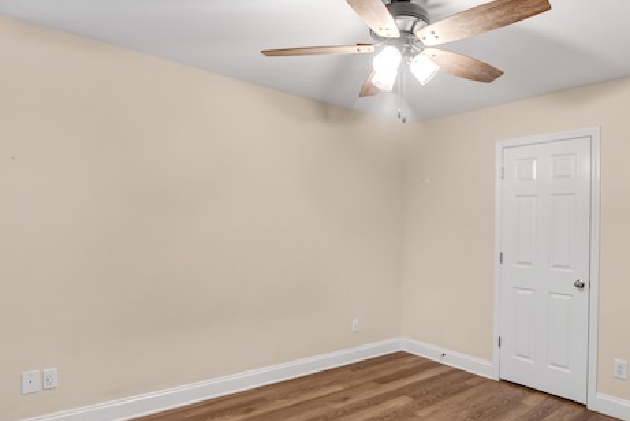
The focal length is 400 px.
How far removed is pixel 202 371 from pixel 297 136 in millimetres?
2135

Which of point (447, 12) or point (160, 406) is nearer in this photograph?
point (447, 12)

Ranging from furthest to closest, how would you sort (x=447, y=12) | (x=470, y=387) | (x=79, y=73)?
(x=470, y=387)
(x=79, y=73)
(x=447, y=12)

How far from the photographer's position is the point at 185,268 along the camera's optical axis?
3118 millimetres

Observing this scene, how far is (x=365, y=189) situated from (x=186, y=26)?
2.29 meters

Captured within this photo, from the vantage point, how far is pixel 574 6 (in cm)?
201

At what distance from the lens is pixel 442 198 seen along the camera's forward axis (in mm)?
4105

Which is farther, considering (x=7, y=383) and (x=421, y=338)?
(x=421, y=338)

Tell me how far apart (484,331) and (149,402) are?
287cm

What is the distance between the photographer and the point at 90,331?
9.04 feet

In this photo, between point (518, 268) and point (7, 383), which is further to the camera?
point (518, 268)

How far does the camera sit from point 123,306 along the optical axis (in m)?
2.87

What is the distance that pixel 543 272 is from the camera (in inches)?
128

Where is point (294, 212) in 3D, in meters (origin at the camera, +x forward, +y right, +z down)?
(3.71, -0.17, 0.02)

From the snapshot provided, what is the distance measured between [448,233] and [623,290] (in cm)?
159

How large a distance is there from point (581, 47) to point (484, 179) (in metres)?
1.48

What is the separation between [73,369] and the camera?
2692mm

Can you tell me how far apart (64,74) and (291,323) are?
249 centimetres

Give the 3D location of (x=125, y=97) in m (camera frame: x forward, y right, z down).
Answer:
(2.93, -1.28, -0.77)

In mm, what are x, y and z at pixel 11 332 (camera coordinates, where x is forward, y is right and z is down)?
(2533, -1774, 728)

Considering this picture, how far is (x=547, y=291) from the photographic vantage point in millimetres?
3220

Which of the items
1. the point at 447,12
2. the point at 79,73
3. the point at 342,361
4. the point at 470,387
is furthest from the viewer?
the point at 342,361

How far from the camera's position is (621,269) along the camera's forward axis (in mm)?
2791
